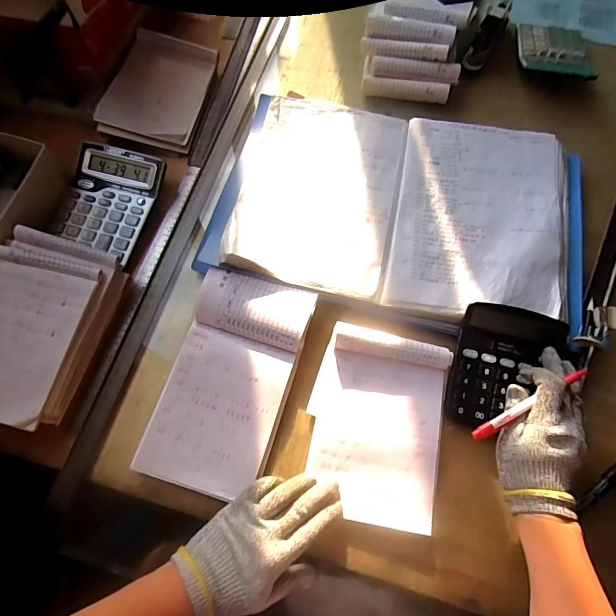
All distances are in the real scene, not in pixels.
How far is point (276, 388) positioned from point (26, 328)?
299 mm

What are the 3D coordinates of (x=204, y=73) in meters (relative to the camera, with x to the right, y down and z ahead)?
(-0.173, -0.391, 0.643)

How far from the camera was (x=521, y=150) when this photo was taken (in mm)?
547

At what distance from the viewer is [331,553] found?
410 mm

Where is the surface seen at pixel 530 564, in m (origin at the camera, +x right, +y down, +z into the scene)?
(0.200, 0.231, 0.346)

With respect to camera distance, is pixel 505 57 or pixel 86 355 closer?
pixel 86 355

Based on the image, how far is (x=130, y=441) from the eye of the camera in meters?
0.449

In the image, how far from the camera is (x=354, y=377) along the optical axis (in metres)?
0.457

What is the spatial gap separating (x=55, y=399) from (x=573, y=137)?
2.653 ft

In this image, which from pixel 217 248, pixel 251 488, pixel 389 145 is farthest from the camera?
pixel 389 145

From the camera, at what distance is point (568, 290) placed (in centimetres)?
49.2

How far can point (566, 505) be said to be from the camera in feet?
1.160

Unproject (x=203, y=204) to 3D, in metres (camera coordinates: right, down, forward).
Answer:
(-0.155, -0.153, 0.572)

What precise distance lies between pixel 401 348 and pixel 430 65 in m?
0.446

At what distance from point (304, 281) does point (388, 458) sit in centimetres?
22.7

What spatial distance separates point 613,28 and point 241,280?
2.530 feet

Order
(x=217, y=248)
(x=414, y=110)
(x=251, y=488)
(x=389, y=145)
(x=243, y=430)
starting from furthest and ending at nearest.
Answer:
1. (x=414, y=110)
2. (x=389, y=145)
3. (x=217, y=248)
4. (x=243, y=430)
5. (x=251, y=488)

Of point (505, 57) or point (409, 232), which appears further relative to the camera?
point (505, 57)

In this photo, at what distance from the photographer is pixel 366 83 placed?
0.597 m

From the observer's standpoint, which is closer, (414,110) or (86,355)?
(86,355)

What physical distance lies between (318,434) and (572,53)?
27.84 inches

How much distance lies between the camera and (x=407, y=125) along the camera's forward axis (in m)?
0.571

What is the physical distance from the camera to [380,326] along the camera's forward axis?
474 mm
